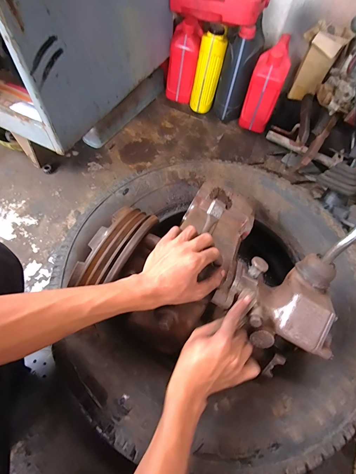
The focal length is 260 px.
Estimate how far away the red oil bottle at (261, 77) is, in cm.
96.7
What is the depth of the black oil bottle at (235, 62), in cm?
99.3
